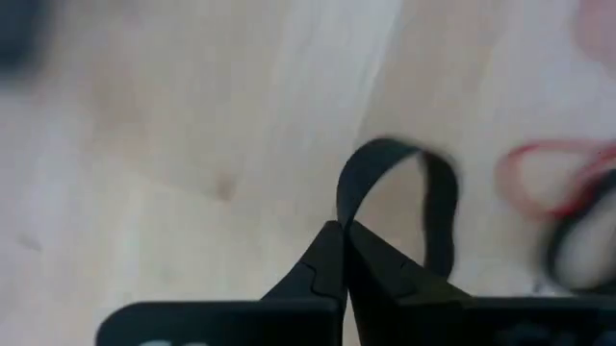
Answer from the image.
What is the true 3D distance from the surface at <166, 113> to the surface at <256, 292> in cm? Digits only.
Answer: 9.8
Measure the surface at <193, 234> to the surface at <158, 86>, straight line. [cm] Digits only.
Answer: 7.3
So how far away from us is the surface at <300, 90> in this picture in cm? Digits only.
Answer: 14.8
depth from camera for the surface at <158, 86>
[cm] Digits only.
Answer: 14.6
Is the surface at <166, 113> nearer the camera than the surface at <362, 260>, or is it the reverse?
Answer: surface at <362, 260>
